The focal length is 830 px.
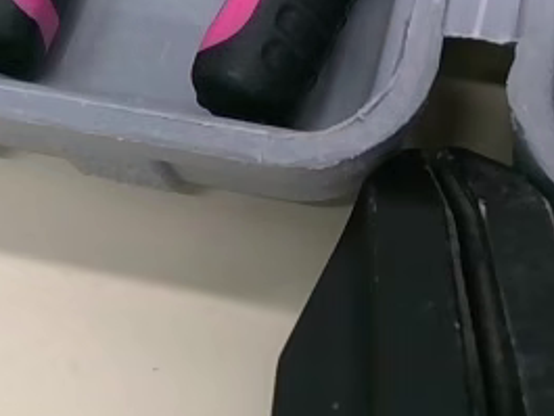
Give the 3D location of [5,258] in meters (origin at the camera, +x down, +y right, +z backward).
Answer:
(0.006, -0.033, -0.108)

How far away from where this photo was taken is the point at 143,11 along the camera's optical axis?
0.108 metres

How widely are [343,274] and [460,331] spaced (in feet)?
0.051

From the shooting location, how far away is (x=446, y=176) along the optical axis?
0.274ft

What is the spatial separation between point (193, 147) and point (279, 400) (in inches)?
1.17

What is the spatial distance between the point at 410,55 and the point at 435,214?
1.9 centimetres

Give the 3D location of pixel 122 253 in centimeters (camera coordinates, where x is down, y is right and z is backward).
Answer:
(0.6, -1.9, -10.6)

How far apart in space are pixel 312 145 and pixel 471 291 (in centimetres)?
2.3

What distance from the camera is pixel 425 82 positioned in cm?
8.3

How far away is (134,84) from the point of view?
105 millimetres

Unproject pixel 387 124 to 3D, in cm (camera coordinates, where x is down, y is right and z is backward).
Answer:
(-0.8, 1.1, -8.2)

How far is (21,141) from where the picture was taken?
95mm

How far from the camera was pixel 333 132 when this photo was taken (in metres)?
0.083

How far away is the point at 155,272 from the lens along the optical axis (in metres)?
0.105

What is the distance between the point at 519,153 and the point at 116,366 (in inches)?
2.11

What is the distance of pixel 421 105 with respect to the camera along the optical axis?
0.082 metres

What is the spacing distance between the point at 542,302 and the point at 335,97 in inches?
1.56

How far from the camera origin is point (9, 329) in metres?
0.105
